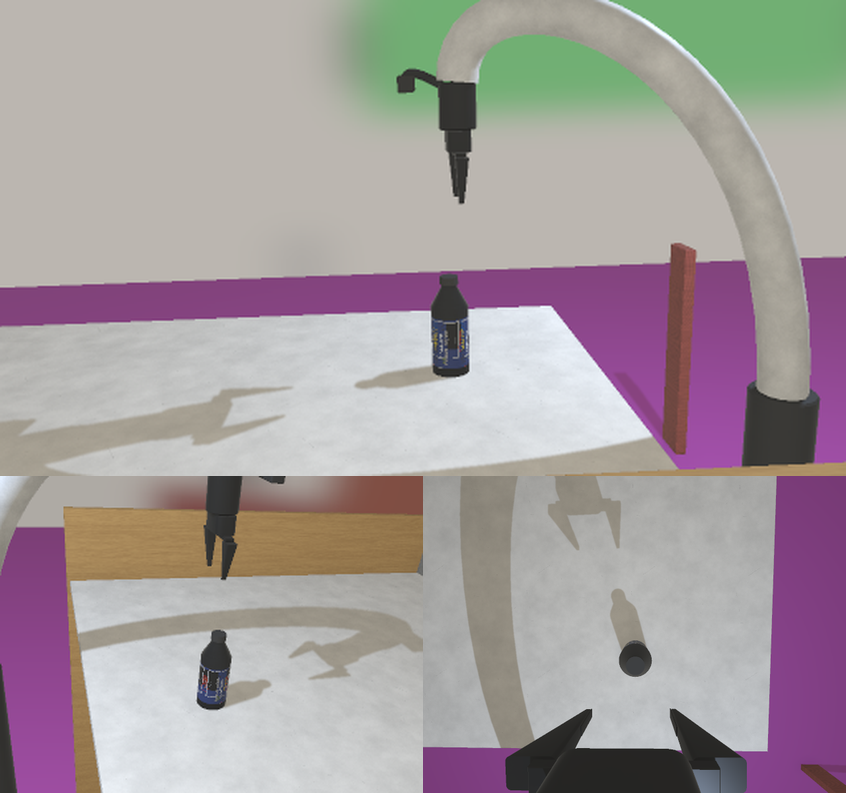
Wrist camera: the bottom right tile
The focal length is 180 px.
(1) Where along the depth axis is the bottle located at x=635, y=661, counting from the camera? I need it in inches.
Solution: 11.5 in
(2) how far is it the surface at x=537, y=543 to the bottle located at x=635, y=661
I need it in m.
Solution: 0.389 m
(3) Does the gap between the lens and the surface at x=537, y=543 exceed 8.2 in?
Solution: Yes
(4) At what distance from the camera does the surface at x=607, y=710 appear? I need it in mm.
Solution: 457 mm
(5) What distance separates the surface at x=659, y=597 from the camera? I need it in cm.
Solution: 44.9 cm
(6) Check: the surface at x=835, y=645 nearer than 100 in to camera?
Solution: Yes
